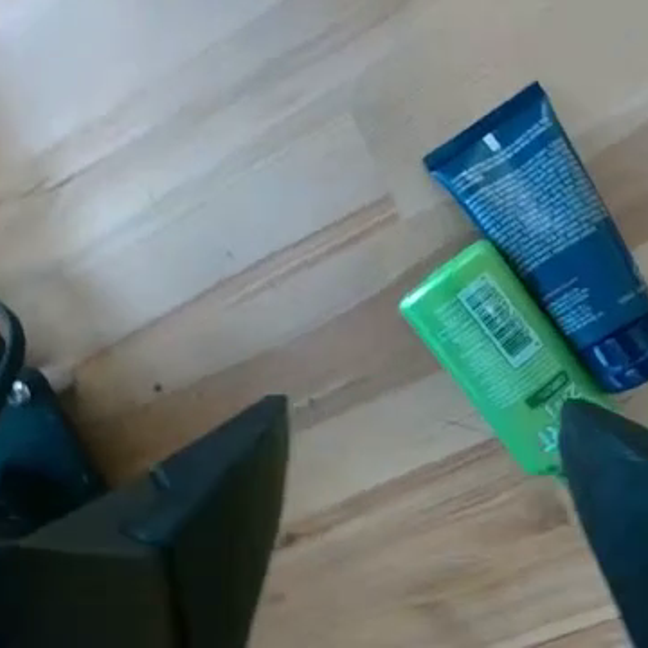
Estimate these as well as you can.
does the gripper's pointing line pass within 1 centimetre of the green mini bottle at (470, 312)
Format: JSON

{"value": false}

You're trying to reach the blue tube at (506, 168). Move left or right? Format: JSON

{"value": "right"}

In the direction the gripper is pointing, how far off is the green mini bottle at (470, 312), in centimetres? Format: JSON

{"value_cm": 8.2}

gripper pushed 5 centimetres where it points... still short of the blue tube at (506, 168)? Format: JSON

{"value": true}

